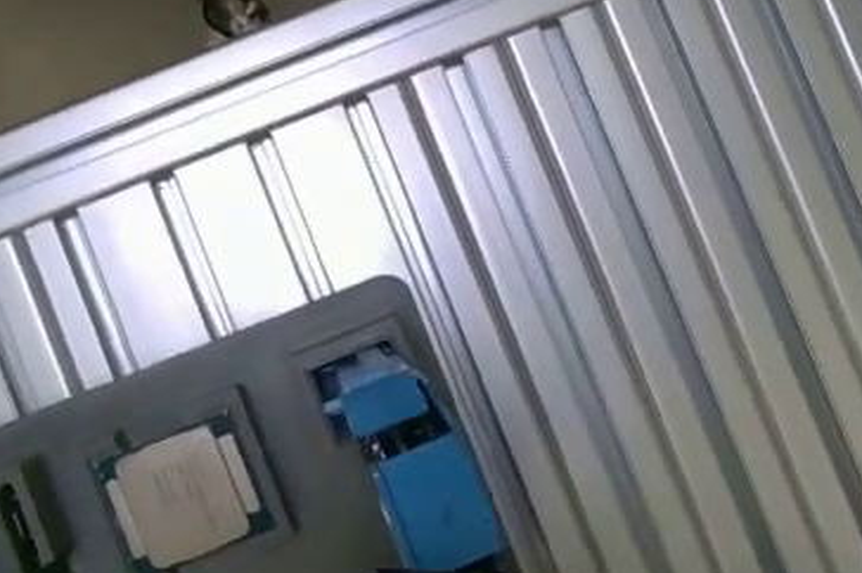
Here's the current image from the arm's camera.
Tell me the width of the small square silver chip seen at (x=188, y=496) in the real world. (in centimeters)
4.8 centimeters
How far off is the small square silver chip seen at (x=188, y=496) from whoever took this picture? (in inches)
12.8 inches
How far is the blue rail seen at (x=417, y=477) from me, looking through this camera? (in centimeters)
18.7 centimeters
